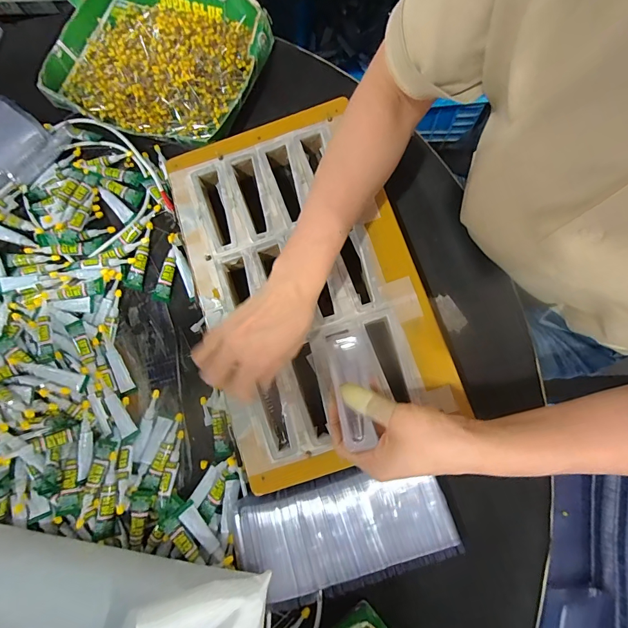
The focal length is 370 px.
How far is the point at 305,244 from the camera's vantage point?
0.325 m

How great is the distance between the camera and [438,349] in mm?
365

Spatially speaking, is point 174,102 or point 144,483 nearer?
point 144,483

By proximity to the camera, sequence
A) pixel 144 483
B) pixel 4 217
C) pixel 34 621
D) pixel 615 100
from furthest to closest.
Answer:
pixel 4 217 → pixel 144 483 → pixel 34 621 → pixel 615 100

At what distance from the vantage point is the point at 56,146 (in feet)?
1.527

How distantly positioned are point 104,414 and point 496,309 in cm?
43.7

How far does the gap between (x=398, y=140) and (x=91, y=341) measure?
385mm

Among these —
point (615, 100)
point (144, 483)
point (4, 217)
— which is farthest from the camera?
point (4, 217)

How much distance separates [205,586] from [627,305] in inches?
14.39

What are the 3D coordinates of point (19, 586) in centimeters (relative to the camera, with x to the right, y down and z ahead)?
(-25.4, 23.5, 31.6)

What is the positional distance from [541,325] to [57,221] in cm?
59.8

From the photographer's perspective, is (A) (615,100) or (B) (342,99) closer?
(A) (615,100)

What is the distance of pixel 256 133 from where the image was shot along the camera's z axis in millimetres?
421

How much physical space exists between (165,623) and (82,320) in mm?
302

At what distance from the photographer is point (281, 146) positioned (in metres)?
0.417

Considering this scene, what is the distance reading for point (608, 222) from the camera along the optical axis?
196 mm

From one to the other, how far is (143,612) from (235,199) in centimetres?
37.4

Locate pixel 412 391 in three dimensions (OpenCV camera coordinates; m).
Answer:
(0.096, 0.075, 0.354)

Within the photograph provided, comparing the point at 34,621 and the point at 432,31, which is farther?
the point at 34,621

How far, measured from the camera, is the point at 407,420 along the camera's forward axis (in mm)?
279

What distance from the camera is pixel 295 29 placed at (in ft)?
2.628

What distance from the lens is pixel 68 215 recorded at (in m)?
0.440

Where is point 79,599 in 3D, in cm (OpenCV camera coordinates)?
(-19.8, 24.1, 31.0)
